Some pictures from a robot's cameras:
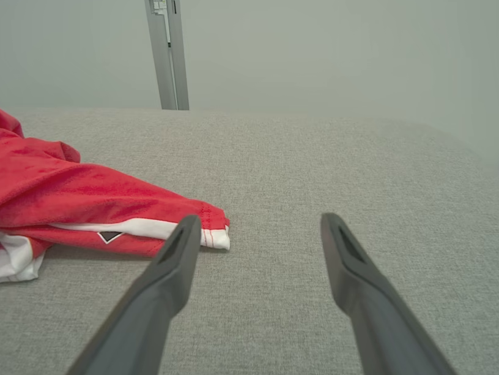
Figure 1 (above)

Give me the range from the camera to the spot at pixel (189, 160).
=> ~32.6 cm
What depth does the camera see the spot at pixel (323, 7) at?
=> ~67.9 cm
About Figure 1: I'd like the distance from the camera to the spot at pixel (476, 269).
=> ~22.7 cm
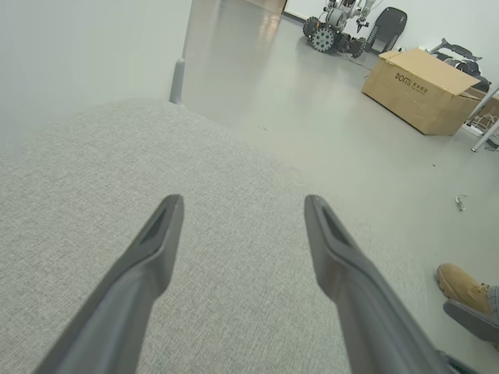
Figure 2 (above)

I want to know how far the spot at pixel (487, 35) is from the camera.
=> ~284.7 cm
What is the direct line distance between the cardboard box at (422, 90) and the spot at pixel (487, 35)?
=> ~168.4 cm
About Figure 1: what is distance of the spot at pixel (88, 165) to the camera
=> ~22.9 cm
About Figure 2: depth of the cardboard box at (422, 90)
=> ~190.1 cm
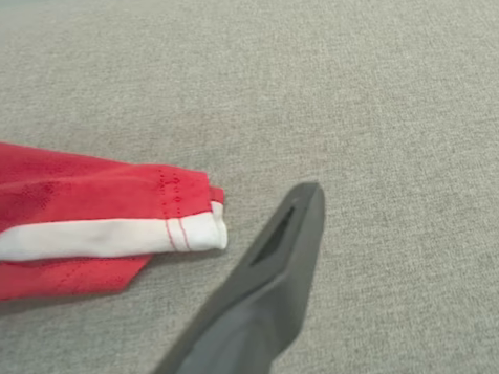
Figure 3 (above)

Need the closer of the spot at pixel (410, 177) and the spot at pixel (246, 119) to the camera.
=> the spot at pixel (410, 177)
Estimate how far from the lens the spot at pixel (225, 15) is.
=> ~37.4 cm
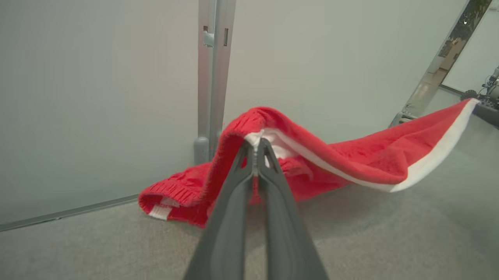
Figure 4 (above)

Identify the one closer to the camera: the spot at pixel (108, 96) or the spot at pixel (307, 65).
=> the spot at pixel (108, 96)
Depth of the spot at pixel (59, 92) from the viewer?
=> ~31.7 cm
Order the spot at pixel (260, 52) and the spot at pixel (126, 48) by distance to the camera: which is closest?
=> the spot at pixel (126, 48)
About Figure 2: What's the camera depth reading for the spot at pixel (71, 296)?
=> ~19.9 cm
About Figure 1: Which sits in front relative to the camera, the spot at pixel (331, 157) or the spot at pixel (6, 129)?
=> the spot at pixel (6, 129)
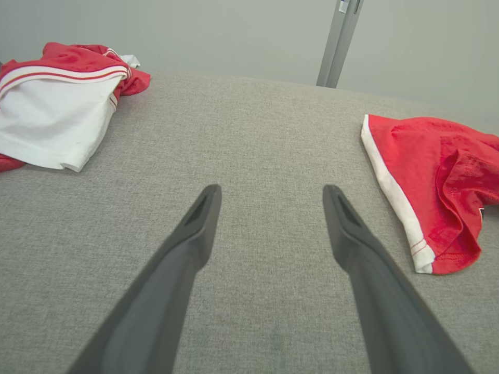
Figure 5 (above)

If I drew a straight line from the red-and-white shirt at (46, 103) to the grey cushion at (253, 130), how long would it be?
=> ~20.7 cm
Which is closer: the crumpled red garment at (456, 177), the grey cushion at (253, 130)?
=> the crumpled red garment
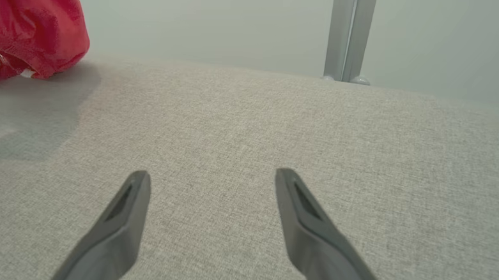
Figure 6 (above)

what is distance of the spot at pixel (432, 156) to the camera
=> ~24.8 cm
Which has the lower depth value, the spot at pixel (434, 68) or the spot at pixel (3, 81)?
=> the spot at pixel (3, 81)
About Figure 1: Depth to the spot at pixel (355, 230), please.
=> ~25.2 cm
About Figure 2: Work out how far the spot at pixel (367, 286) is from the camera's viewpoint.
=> ~7.2 cm
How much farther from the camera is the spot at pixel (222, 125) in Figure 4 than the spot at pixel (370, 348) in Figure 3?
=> 32.8 cm
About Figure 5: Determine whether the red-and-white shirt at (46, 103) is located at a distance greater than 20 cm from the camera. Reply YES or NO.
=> YES
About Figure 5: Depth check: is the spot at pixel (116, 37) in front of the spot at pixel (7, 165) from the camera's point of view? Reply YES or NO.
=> NO
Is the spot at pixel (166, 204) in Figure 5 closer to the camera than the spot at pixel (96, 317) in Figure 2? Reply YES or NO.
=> NO
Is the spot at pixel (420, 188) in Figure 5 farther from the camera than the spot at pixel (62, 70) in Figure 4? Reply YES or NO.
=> NO
